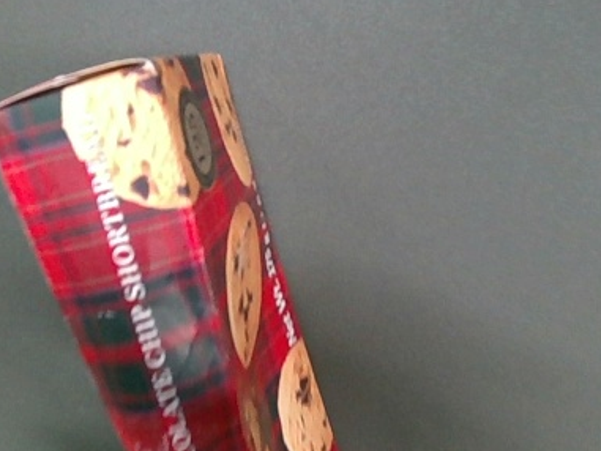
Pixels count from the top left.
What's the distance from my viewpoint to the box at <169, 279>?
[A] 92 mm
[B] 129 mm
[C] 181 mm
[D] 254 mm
B

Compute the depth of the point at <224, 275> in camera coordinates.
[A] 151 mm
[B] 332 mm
A

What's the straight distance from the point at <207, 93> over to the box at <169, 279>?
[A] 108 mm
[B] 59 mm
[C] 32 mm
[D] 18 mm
B

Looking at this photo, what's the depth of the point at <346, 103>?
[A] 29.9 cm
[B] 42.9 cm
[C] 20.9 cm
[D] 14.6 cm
C

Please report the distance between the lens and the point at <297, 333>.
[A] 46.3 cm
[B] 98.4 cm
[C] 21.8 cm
C

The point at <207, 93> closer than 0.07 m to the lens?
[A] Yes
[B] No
B

